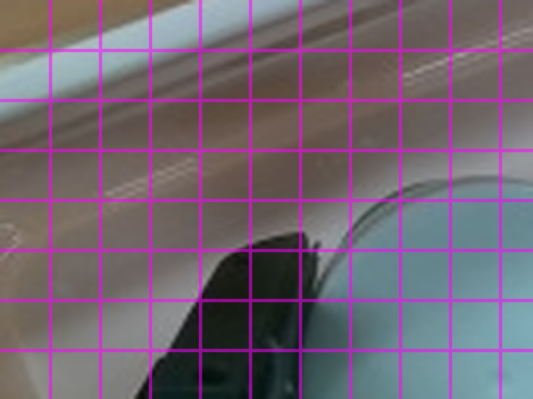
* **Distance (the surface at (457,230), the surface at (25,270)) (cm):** 13
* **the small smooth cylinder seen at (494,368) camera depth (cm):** 8
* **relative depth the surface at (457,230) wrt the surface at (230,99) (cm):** -10
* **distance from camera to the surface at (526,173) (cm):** 19
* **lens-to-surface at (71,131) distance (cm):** 19
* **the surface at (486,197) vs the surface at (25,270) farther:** surface at (25,270)
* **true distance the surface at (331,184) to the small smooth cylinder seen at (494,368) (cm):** 11
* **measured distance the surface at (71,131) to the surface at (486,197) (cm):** 12
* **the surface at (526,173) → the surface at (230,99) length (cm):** 6
